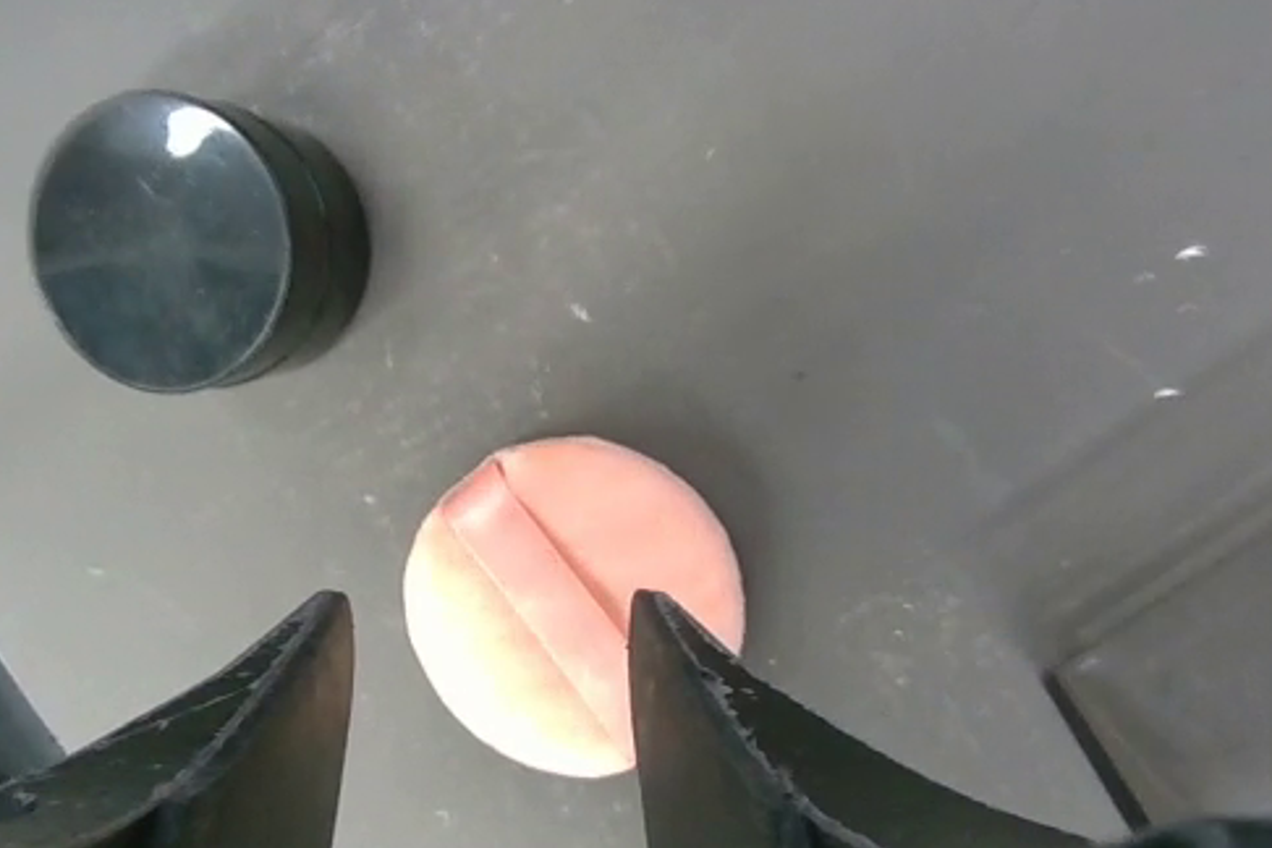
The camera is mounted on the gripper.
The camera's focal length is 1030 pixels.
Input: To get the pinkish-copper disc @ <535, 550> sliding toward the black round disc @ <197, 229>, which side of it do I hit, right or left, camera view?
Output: right
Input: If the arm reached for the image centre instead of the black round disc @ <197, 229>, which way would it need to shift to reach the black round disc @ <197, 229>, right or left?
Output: left
